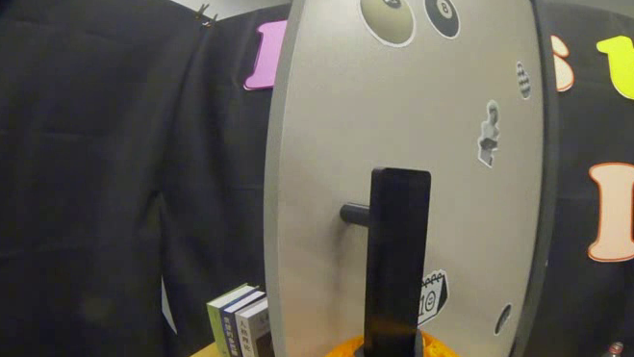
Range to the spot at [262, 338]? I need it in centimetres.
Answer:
59.6 cm.
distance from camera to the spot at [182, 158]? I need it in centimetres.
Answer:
103.6 cm.
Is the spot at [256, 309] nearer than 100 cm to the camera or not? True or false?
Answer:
True.
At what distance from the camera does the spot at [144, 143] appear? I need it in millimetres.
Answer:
970 mm.
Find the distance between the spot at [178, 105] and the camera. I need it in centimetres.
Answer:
108.3 cm.
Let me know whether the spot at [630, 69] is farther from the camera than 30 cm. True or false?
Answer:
True.
